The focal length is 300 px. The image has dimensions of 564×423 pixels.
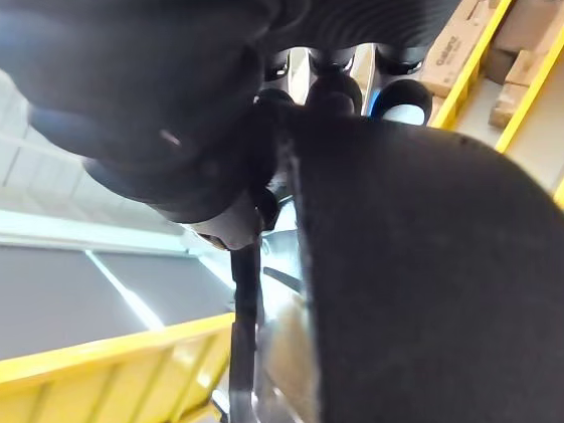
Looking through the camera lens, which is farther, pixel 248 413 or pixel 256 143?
pixel 248 413

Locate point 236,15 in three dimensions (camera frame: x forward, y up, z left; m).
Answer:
(0.041, 0.026, 0.006)

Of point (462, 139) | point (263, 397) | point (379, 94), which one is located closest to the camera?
point (462, 139)

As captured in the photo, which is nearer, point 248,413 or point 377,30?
point 377,30

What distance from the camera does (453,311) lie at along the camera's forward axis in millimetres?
42

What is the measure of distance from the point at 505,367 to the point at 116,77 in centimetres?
6.5

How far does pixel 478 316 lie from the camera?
4.2cm

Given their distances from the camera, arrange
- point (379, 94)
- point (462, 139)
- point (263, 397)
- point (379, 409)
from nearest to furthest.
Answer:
point (379, 409), point (462, 139), point (263, 397), point (379, 94)

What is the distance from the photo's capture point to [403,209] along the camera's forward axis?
4.8 centimetres

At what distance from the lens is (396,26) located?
0.069 metres

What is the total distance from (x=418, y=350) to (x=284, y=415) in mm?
50

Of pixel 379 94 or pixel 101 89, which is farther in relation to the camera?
pixel 379 94

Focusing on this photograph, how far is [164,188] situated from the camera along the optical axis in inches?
2.40

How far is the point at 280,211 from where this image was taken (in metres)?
0.080

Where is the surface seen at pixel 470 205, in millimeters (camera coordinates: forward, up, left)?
(50, 1, -31)

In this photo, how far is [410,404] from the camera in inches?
1.44

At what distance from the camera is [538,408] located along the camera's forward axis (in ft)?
0.123

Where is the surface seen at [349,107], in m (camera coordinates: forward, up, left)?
(0.117, 0.040, -0.026)

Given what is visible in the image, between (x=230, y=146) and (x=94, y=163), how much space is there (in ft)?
0.084

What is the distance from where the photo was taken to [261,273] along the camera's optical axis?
0.311ft

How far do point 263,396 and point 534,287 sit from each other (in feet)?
0.236

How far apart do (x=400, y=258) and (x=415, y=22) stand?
56mm

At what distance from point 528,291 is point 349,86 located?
0.317 ft
